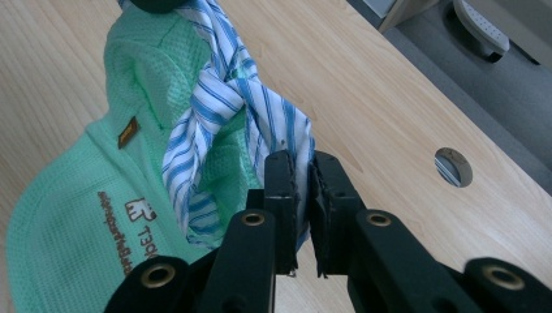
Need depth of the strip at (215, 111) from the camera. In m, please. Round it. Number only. 0.09
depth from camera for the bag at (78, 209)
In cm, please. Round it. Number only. 21
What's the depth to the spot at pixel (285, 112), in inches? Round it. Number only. 3
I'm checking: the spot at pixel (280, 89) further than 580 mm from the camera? no
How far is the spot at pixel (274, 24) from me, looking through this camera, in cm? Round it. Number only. 35
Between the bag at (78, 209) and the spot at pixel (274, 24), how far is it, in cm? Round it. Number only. 29
